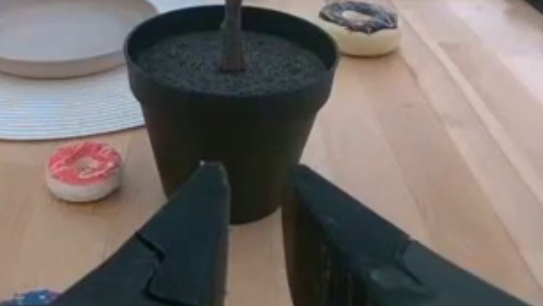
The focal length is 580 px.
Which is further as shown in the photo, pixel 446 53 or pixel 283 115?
pixel 446 53

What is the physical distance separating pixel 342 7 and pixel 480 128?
0.623 ft

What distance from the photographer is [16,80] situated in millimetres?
455

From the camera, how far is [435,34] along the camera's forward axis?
61.0 centimetres

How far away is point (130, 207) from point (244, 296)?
9.6 cm

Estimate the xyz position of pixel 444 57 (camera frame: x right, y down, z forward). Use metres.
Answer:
(0.164, -0.093, 0.565)

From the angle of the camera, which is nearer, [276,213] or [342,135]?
[276,213]

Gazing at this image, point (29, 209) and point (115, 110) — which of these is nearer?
point (29, 209)

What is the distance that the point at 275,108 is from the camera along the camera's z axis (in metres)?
0.29

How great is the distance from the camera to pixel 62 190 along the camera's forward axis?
1.111ft

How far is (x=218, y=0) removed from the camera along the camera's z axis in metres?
0.64

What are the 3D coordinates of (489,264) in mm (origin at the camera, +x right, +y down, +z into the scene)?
(119, 61, 339)

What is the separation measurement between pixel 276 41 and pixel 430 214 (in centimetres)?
14.3

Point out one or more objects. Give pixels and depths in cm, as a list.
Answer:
- pot (230, 107): 27.9 cm

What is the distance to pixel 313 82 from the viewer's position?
0.950ft

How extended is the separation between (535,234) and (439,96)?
16.5cm

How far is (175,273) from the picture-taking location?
66mm

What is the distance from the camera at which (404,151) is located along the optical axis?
0.42m
